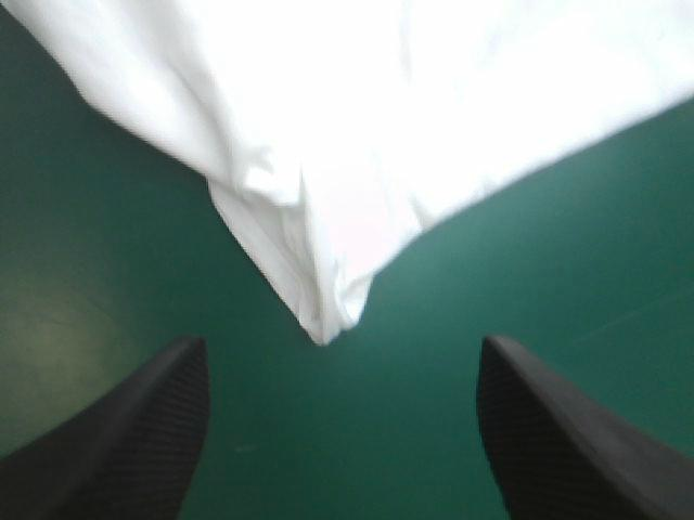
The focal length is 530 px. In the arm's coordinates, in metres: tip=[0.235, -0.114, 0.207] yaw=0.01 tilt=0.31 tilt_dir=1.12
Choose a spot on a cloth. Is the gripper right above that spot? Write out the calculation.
Cloth: at (341, 125)
Where the gripper would land: (308, 282)
Offset right in the picture ≈ 0.016 m
Offset up in the picture ≈ 0.068 m
Picture right, in the arm's axes = (cos(yaw), sin(yaw)) = (cos(0.01), sin(0.01)) = (1.000, 0.010)
Picture up, in the arm's axes = (-sin(yaw), cos(yaw)) = (-0.010, 1.000)
Move = offset right × picture right + offset up × picture up = 0.016 × (1.000, 0.010) + 0.068 × (-0.010, 1.000) = (0.015, 0.068) m
New position = tip + move = (0.235, -0.114) + (0.015, 0.068) = (0.250, -0.046) m
Length of the move = √(0.015² + 0.068²) = 0.070 m
Lined up (within 0.02 m)? 0.070 ≥ 0.02, so no
